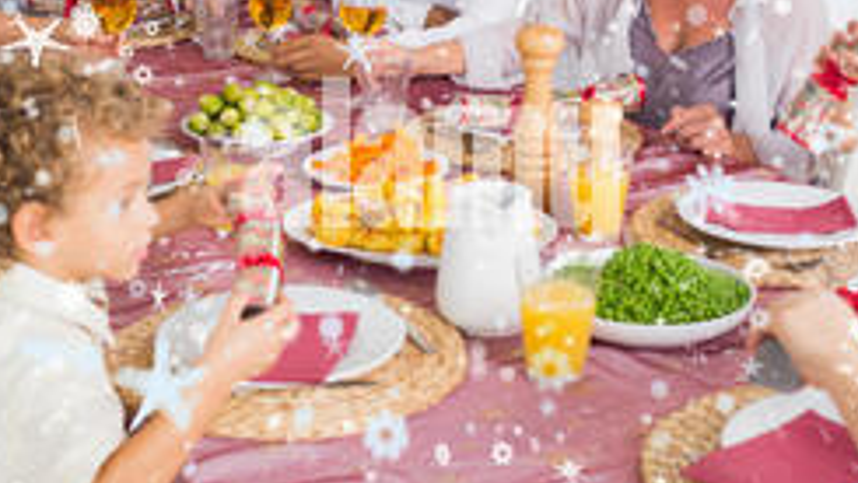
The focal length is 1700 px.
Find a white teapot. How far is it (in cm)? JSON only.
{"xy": [488, 257], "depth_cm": 189.2}
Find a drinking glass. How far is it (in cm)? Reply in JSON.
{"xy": [558, 330], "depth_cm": 179.5}
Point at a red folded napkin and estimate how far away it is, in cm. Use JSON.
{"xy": [786, 467], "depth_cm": 159.1}
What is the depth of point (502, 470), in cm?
164.4
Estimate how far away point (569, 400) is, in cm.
177.5
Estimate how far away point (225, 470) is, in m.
1.650
